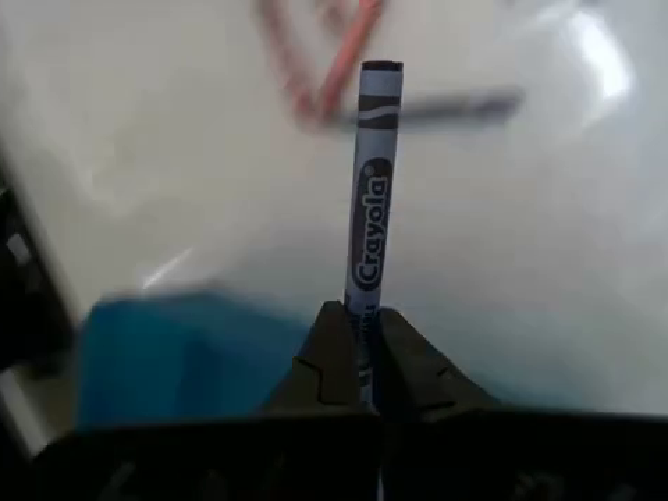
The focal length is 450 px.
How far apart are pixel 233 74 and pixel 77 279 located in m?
0.184

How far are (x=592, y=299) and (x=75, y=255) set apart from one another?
314 millimetres

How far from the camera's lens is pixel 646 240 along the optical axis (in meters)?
0.184

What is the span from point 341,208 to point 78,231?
19.6 centimetres

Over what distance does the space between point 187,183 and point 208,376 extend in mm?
118

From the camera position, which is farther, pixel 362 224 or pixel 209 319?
pixel 209 319

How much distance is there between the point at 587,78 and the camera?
188 mm

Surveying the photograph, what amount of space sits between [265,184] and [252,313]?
0.238ft

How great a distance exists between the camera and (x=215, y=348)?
27.0 centimetres

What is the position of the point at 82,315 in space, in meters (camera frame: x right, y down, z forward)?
(-0.180, 0.046, 0.316)

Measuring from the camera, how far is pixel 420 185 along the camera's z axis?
0.217 metres

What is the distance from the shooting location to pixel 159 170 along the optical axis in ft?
0.907

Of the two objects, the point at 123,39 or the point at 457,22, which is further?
the point at 123,39

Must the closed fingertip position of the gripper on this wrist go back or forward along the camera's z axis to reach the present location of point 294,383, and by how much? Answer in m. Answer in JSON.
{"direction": "back", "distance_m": 0.043}

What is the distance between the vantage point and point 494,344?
0.688 feet

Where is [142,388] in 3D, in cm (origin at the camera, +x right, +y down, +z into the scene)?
(-10.8, 7.8, 25.1)

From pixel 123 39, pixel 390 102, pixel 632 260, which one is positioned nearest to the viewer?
pixel 390 102

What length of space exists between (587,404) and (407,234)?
4.22 inches

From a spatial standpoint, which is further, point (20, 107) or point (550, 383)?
point (20, 107)

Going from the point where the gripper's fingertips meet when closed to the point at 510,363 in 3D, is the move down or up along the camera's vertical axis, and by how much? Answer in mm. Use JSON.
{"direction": "down", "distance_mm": 33}

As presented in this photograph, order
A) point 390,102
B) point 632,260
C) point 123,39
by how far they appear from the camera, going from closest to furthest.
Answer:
point 390,102, point 632,260, point 123,39

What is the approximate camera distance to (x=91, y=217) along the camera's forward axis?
30.2cm

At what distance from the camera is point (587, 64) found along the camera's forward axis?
0.187 m

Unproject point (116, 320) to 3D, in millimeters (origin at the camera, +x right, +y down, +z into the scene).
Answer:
(-109, 35, 222)

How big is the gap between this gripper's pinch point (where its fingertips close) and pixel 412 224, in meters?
0.120

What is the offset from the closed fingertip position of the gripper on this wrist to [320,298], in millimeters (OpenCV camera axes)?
(-14, 7, 133)

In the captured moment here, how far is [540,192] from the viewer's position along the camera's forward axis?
19.8 cm
